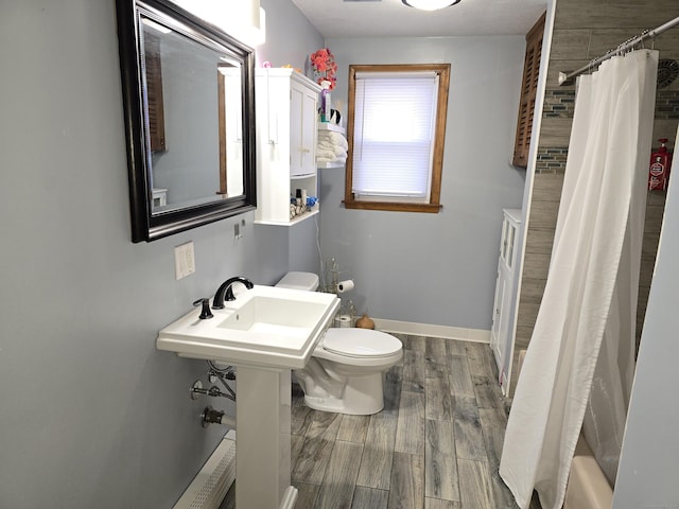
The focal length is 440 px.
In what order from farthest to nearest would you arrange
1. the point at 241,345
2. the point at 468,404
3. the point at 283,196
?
the point at 468,404
the point at 283,196
the point at 241,345

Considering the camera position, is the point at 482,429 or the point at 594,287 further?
the point at 482,429

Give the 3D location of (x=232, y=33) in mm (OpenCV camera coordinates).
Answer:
(-430, -892, 1755)

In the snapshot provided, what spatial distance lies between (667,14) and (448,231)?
1798mm

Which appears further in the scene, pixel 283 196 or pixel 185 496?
pixel 283 196

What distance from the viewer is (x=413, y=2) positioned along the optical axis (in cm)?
227

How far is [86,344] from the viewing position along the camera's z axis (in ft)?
3.79

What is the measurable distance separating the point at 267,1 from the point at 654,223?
7.56ft

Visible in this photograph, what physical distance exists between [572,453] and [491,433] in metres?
0.74

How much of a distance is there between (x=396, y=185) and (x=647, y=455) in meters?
2.68

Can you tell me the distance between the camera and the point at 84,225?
112cm

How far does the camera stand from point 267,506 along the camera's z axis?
1.68 meters

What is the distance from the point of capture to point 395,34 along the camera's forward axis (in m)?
3.13

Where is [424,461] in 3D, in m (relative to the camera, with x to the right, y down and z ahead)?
(0.42, 1.03, 2.15)

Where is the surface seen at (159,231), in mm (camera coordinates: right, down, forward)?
(-575, -73, 1392)

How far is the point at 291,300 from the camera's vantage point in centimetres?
191

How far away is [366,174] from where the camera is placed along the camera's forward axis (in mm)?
3492

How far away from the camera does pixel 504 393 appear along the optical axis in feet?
9.02

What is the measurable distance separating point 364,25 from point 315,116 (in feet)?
3.14

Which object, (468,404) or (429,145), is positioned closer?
(468,404)

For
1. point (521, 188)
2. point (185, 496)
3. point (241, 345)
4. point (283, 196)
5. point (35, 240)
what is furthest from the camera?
point (521, 188)

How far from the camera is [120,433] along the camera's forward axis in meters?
1.32

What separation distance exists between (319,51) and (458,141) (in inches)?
47.4
